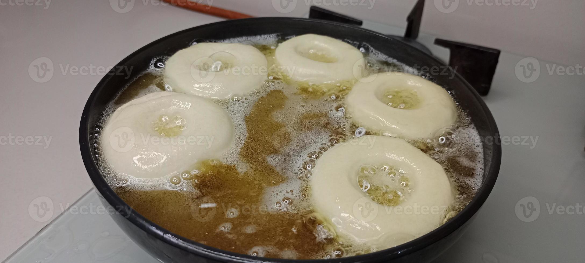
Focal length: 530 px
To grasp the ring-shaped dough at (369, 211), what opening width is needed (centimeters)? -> 9.3
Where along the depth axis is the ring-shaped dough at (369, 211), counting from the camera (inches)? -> 12.9
